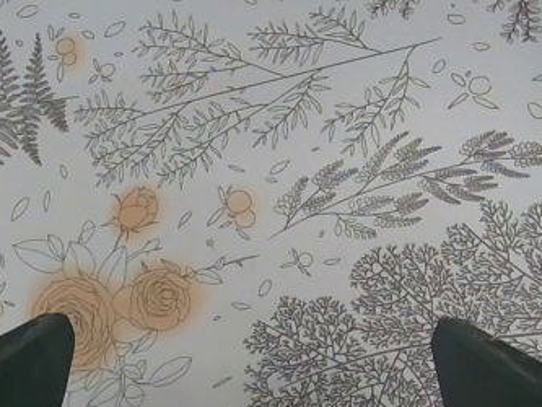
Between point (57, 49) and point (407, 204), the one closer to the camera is point (407, 204).
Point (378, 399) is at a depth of 243 mm.
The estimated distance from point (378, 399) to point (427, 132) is 107 mm.
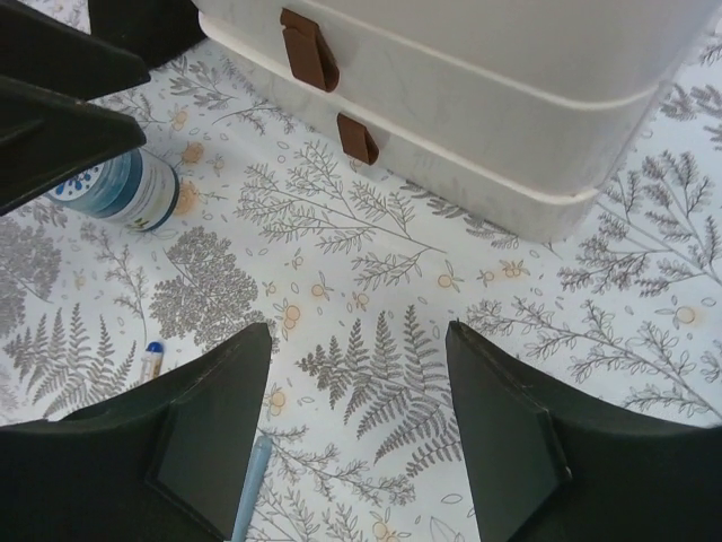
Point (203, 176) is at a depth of 358 mm.
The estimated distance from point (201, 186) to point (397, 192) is 163 mm.
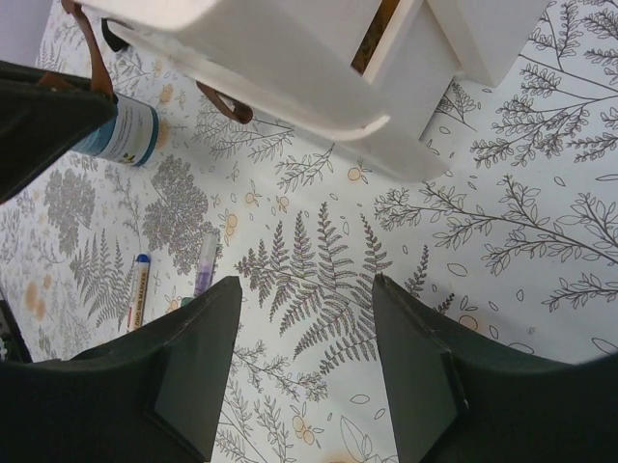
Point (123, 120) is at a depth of 336 mm.
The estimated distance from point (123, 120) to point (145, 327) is 302 mm.
